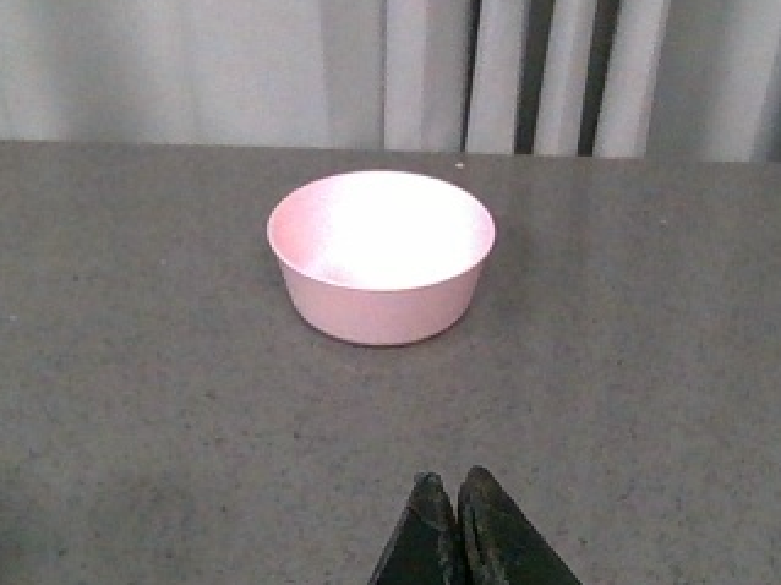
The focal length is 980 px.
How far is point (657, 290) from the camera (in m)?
0.546
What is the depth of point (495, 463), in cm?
43.1
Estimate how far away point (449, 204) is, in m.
0.547
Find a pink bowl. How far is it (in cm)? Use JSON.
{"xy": [380, 253], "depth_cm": 56.4}
